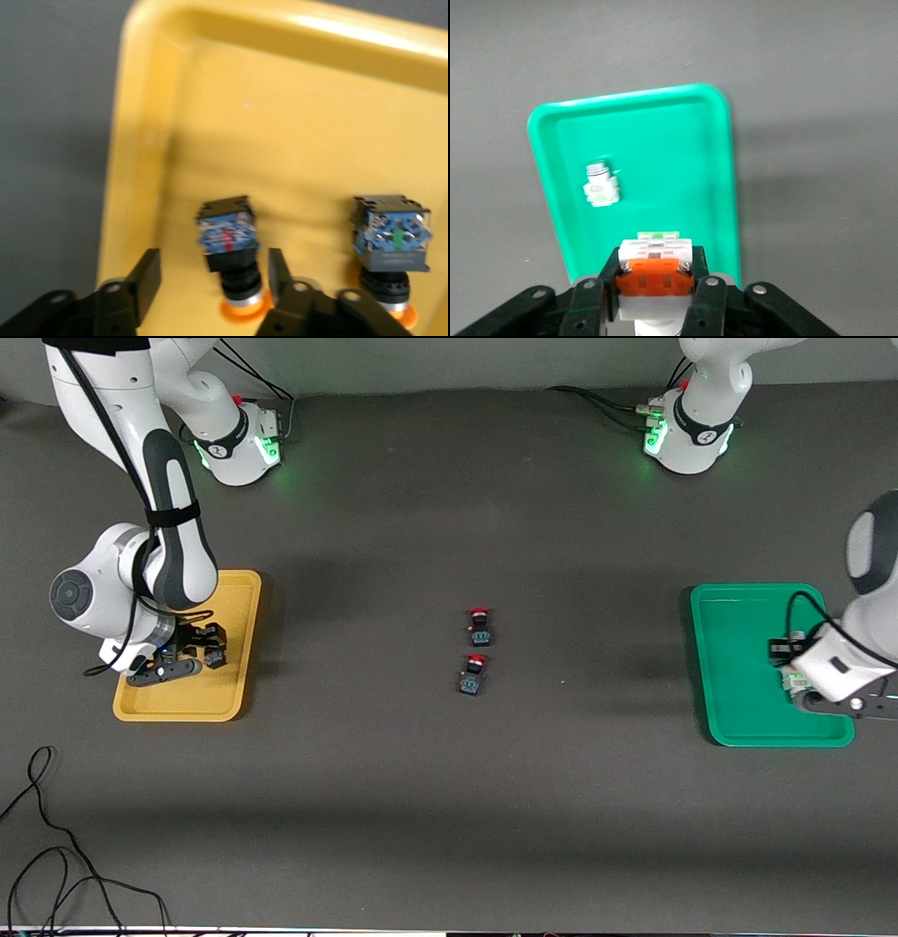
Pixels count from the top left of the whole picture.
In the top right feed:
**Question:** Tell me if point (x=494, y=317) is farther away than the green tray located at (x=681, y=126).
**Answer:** Nope

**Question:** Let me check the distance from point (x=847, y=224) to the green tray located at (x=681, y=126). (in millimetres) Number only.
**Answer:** 278

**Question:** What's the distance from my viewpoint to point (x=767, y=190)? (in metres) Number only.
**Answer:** 0.385

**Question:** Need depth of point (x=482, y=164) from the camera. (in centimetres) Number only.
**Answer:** 41.3

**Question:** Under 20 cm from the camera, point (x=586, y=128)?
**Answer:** Nope

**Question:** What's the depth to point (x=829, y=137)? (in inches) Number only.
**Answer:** 14.0

